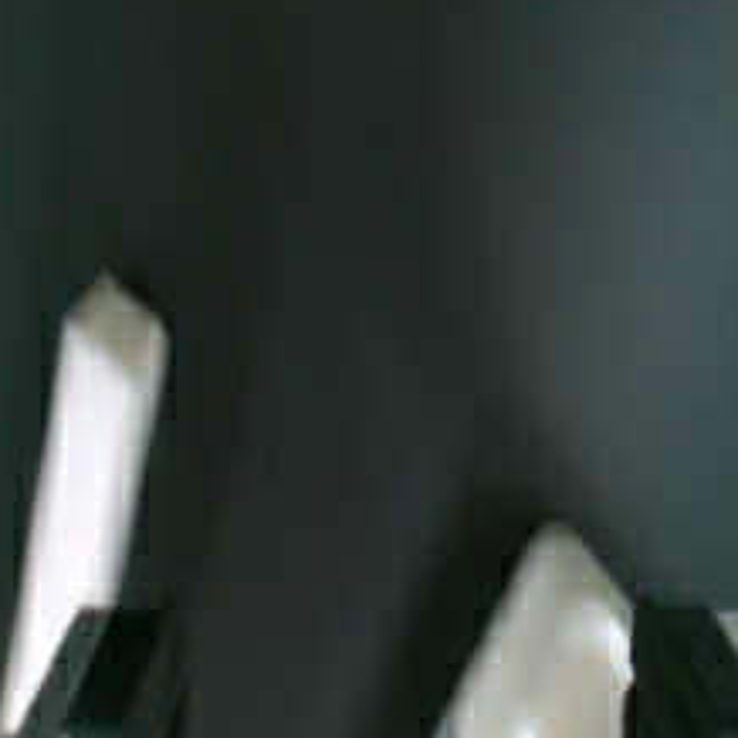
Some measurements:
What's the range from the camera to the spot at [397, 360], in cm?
Around 19.7 centimetres.
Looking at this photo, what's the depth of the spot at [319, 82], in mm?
I'd estimate 179 millimetres.
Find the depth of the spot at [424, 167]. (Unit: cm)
About 18.5 centimetres from the camera.
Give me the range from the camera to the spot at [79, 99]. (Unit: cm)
17.7 centimetres or so.
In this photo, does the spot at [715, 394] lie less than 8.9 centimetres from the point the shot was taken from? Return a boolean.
False
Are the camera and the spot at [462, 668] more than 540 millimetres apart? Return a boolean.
False
